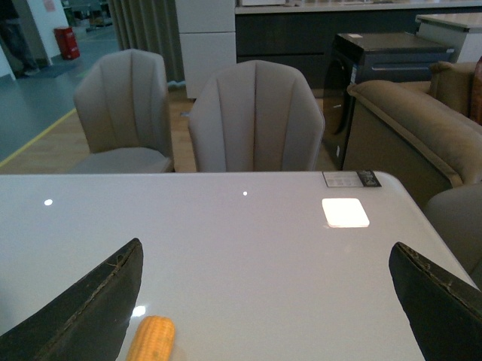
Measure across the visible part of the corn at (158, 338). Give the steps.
Actual size ≈ 5.3 cm
Endpoints: (133, 338), (175, 338)
Size in pixels = 175 - 133 = 42 px
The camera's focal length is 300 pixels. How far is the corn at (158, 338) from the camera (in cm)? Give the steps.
Depth = focal length × actual size / size in pixels = 300 × 5.3 / 42 = 37.9 cm
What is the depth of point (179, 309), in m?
0.468
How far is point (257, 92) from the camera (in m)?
1.014
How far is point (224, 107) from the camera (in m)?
1.013
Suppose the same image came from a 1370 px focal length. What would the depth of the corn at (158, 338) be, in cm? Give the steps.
Depth = focal length × actual size / size in pixels = 1370 × 5.3 / 42 = 172.9 cm
